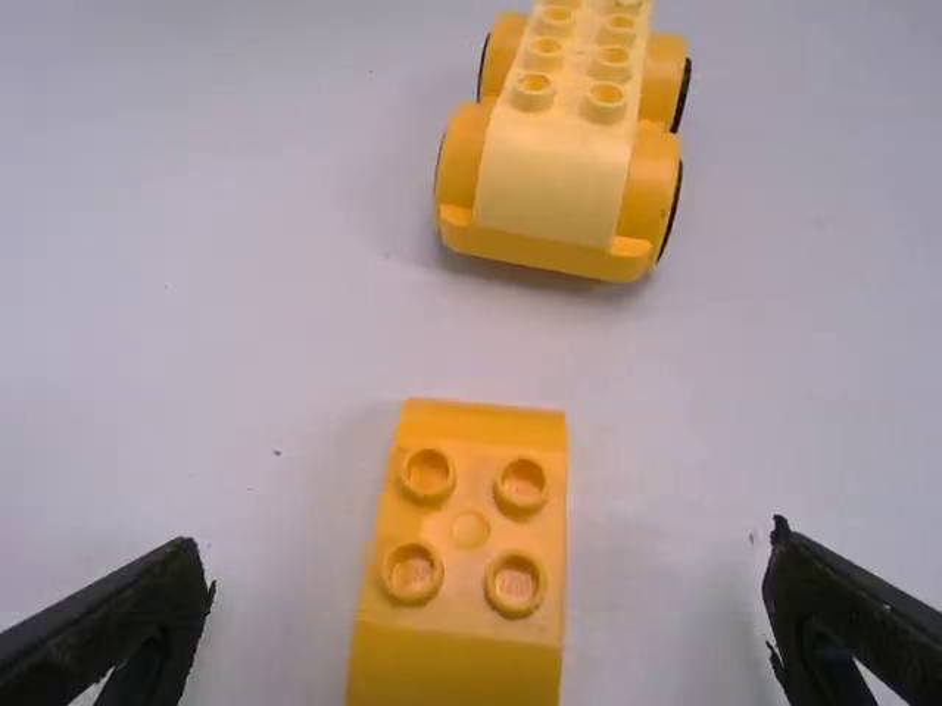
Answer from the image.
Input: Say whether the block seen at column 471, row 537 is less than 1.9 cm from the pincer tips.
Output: yes
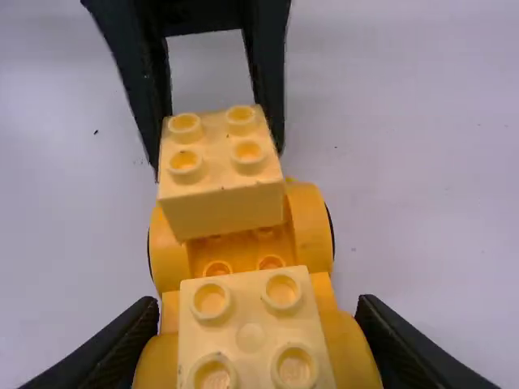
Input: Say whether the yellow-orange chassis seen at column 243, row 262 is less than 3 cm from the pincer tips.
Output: yes
